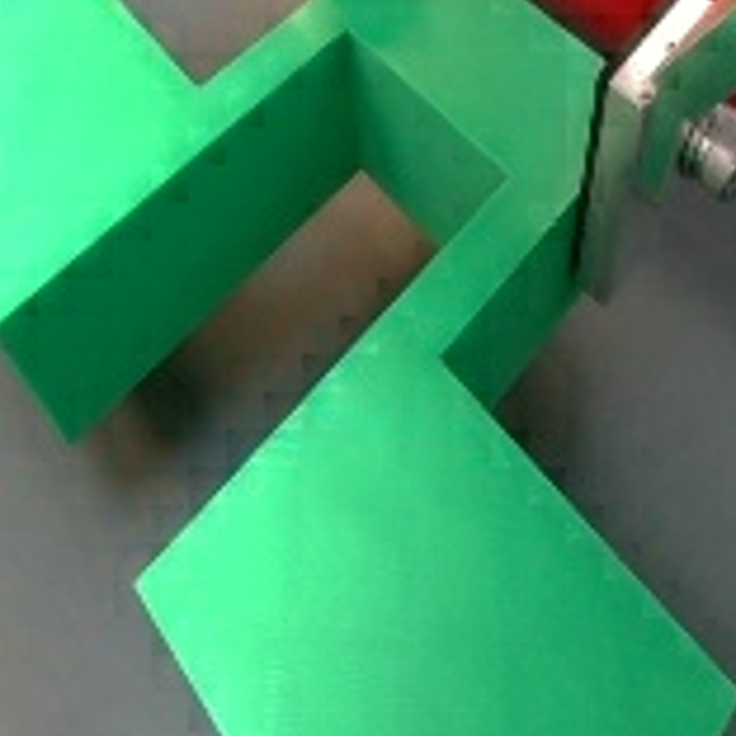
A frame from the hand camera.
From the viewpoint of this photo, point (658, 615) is 97 millimetres away.
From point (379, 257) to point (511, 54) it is 54 millimetres.
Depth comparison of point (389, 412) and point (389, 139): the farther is point (389, 139).
